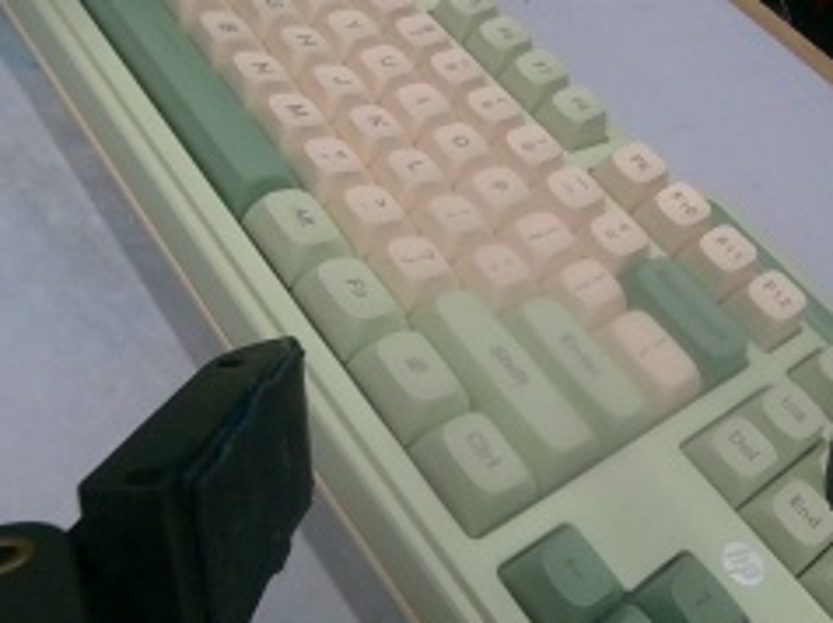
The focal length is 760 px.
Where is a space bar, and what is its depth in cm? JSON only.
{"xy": [229, 145], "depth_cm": 18.3}
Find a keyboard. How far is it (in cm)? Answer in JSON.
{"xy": [575, 355], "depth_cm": 17.7}
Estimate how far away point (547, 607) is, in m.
0.14
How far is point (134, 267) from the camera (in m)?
0.18
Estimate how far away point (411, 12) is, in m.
0.24
